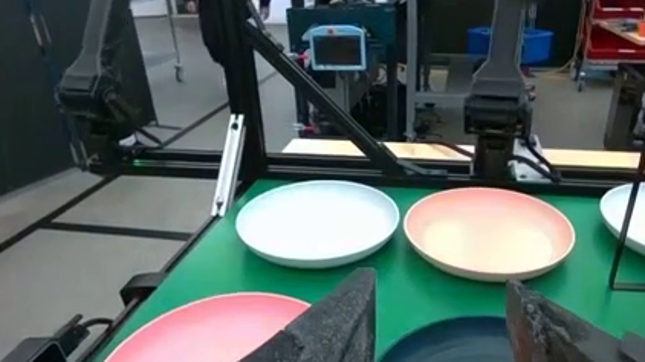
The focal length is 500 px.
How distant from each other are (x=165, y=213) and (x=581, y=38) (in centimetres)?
292.1

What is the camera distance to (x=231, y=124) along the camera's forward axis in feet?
2.302

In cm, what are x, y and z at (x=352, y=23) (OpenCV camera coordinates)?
(15.0, -74.8, 239.7)

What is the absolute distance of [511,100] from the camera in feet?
1.994

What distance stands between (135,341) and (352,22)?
219.4 centimetres

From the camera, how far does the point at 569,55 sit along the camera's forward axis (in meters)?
3.428

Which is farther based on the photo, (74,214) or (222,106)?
(222,106)

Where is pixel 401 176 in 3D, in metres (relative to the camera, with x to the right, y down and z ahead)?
(0.111, -0.006, 0.682)

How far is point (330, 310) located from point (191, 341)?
14.61 inches

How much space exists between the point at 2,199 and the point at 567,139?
2936 millimetres

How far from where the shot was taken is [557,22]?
334.1cm

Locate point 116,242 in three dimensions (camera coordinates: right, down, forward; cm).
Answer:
(-83.4, 25.4, 215.1)

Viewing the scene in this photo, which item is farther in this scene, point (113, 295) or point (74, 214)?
point (74, 214)

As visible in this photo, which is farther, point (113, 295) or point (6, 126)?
point (6, 126)

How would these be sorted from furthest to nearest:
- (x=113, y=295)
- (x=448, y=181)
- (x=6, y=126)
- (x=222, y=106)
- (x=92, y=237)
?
(x=222, y=106) > (x=6, y=126) > (x=92, y=237) > (x=113, y=295) > (x=448, y=181)

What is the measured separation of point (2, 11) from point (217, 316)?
2631 millimetres

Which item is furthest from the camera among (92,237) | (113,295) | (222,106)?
(222,106)

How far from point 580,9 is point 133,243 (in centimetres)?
316.4

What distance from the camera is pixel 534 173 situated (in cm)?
64.6

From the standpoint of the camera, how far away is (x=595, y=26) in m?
3.230

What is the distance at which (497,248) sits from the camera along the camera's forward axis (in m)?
0.520

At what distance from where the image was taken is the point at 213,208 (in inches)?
25.87

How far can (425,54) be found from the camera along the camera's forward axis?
265.1 centimetres
